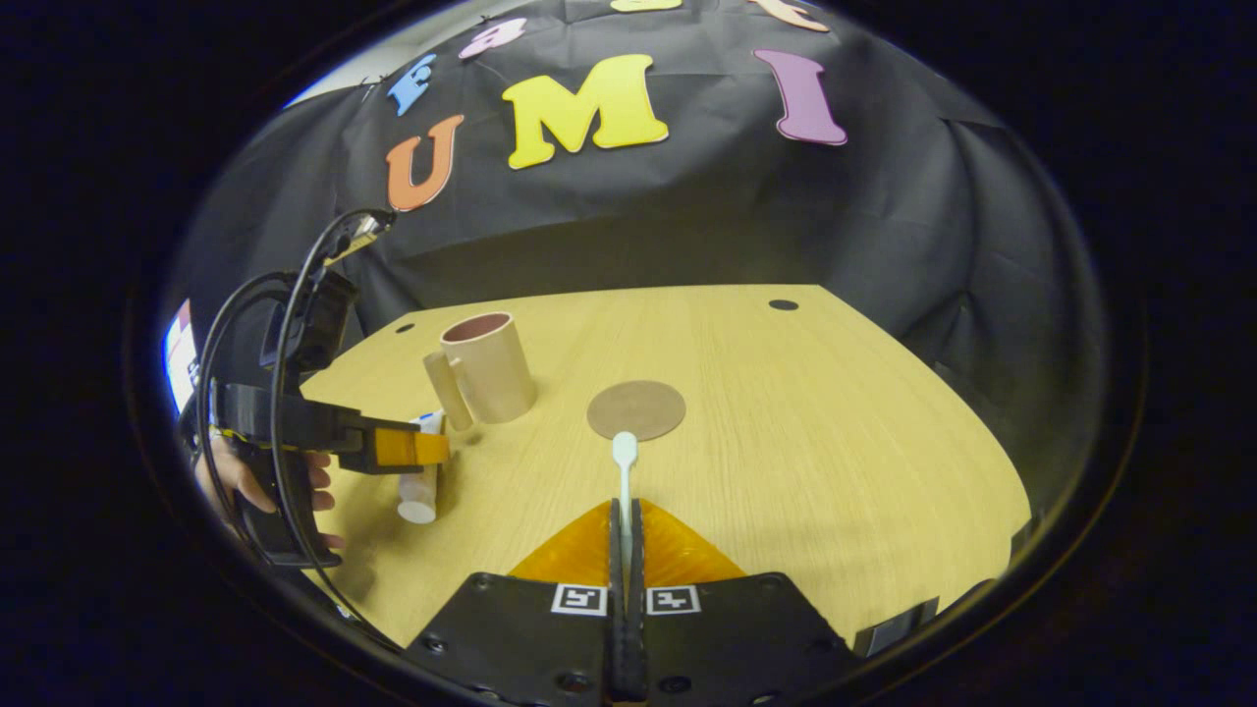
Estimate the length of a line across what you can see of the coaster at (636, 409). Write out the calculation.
True span ≈ 9.3 cm
Opposite edges: (586, 410), (685, 410)
Span in the image = 685 − 586 = 99 px
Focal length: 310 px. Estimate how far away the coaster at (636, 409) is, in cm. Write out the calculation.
Distance = focal length × true span / span in the image = 310 × 9.3 / 99 = 29.1 cm
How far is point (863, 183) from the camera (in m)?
0.425
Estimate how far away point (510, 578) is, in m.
0.063
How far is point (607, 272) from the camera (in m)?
0.687
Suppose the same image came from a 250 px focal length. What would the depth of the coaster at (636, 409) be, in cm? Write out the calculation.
Distance = focal length × true span / span in the image = 250 × 9.3 / 99 = 23.5 cm
